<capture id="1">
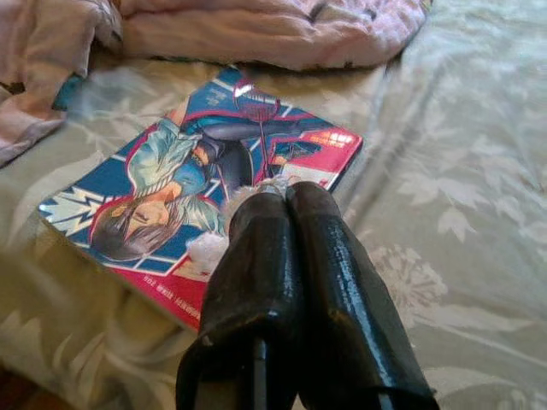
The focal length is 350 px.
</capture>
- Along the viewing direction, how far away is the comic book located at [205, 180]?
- 252 millimeters
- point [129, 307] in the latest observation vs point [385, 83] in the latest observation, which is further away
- Point [385, 83] in the latest observation
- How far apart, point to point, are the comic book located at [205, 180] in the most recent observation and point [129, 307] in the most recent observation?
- 98 millimeters
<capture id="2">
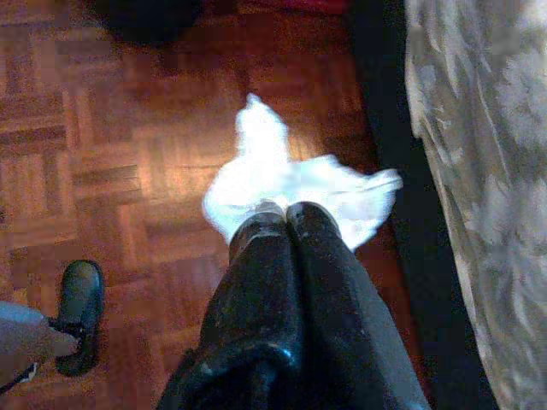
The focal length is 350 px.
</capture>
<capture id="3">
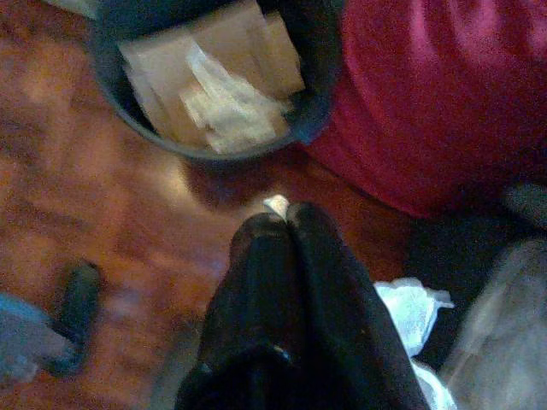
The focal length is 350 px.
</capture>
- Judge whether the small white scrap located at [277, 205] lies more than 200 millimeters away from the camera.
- No
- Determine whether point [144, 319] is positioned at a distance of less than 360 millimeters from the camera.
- No
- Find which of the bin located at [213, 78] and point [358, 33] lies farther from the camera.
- The bin located at [213, 78]
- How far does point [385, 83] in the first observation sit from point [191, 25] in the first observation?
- 206 millimeters
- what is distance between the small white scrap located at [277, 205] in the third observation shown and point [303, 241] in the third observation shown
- 27 millimeters
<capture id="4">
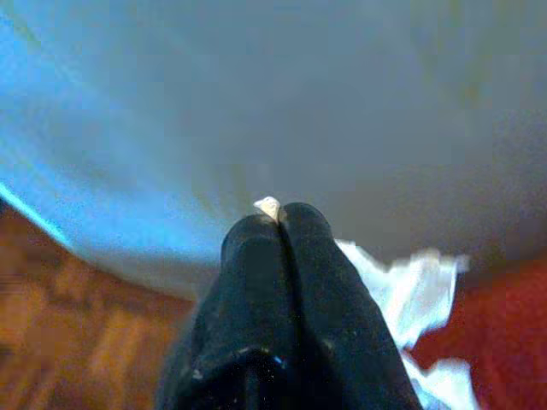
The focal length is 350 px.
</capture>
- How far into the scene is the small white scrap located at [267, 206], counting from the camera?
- 103 millimeters
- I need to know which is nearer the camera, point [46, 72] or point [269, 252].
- Point [269, 252]
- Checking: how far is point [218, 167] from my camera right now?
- 348 millimeters
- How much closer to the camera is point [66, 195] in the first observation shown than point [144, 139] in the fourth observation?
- 108 millimeters
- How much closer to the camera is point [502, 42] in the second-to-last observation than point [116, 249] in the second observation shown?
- 373 millimeters
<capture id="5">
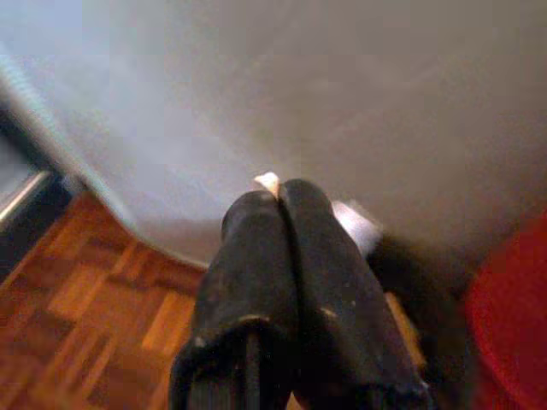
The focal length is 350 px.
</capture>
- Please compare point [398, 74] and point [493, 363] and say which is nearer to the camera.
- Point [398, 74]
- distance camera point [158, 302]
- 779 millimeters
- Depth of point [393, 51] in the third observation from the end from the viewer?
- 357 millimeters
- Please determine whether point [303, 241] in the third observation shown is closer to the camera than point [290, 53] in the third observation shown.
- Yes
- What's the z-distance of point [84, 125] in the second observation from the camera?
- 684 millimeters
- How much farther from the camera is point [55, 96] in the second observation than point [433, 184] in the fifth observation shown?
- 378 millimeters
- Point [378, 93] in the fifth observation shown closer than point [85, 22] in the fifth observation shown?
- Yes
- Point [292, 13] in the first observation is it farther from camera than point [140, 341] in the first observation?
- Yes
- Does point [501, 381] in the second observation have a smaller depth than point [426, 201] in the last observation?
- No
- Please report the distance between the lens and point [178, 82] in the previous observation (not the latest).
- 251 millimeters
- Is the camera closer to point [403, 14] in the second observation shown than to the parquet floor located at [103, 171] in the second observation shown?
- Yes
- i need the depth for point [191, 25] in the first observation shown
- 330 millimeters
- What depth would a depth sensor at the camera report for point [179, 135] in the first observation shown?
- 276 millimeters
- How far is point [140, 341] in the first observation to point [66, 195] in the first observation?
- 109 millimeters
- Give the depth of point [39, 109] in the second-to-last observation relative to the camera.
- 343 millimeters
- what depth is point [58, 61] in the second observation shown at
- 691 millimeters
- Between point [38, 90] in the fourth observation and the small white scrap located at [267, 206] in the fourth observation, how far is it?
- 315 millimeters
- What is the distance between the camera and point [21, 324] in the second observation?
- 381 millimeters
